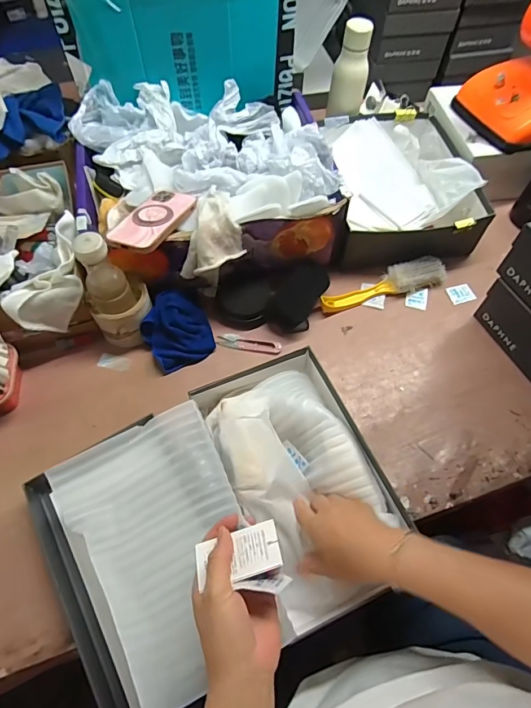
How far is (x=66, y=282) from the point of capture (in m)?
0.587

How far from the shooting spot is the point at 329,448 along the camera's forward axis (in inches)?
20.62

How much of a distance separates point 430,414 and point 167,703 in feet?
1.544

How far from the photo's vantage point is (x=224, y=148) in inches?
25.88

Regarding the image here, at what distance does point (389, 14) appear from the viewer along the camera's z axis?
832 millimetres

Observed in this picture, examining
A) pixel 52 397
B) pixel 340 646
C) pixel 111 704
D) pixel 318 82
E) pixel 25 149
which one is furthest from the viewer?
pixel 318 82

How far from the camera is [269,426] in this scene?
1.765ft

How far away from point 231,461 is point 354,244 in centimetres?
43.7

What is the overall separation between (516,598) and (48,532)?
50.4 centimetres

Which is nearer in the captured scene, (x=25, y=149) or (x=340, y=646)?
(x=340, y=646)

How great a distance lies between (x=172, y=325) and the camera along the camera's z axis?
64.2 centimetres

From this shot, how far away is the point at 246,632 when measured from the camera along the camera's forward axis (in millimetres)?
347

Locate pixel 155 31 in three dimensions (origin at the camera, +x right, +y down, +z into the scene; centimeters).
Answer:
(-16.5, -48.4, 63.5)

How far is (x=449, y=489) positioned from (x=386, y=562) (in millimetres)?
217

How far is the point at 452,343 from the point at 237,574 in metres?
0.505

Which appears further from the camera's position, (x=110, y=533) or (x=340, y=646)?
(x=340, y=646)

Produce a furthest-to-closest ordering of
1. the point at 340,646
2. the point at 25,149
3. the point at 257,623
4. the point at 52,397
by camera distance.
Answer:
the point at 25,149 > the point at 52,397 > the point at 340,646 > the point at 257,623

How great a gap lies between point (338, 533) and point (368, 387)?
0.266 m

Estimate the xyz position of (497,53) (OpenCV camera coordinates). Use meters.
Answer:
(0.514, -0.665, 0.938)

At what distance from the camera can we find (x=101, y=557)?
44.3 centimetres

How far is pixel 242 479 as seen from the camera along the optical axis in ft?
1.618

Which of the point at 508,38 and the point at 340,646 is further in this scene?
the point at 508,38

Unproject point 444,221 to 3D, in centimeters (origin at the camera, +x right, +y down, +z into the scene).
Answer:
(33.5, -24.6, 79.1)
